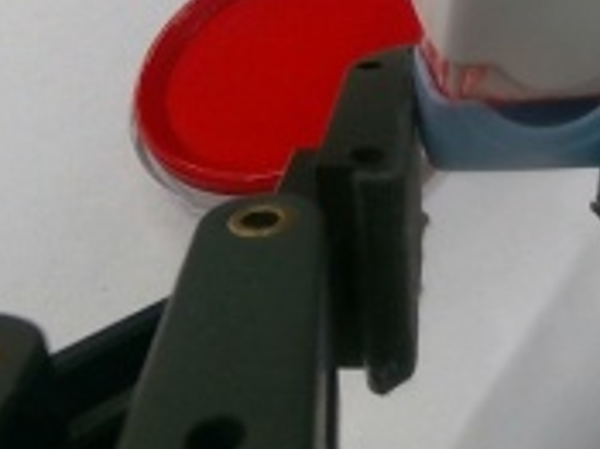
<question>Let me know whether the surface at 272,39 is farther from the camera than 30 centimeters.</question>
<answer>No.</answer>
